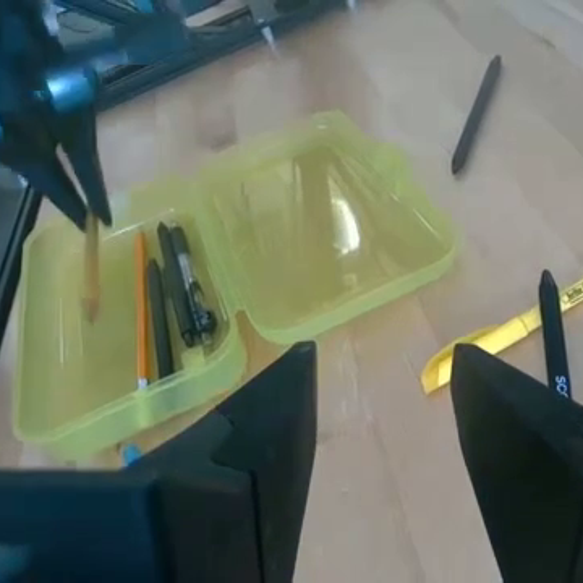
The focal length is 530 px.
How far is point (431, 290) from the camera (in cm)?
32.1
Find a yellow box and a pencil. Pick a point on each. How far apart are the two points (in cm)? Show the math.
Yellow box: pixel (311, 221), depth ≈ 40.0 cm
Pencil: pixel (138, 240), depth ≈ 44.2 cm
Gap in the image plane ≈ 14.8 cm
Depth gap = 44.2 - 40.0 = 4.2 cm
Distance = √(gap in the image plane² + depth gap²) = √(14.8² + 4.2²) = 15.4 cm
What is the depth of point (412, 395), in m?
0.281
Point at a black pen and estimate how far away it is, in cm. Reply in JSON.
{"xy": [553, 329], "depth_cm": 26.6}
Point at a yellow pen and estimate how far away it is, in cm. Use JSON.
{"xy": [494, 337], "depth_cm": 27.7}
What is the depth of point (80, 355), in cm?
38.2
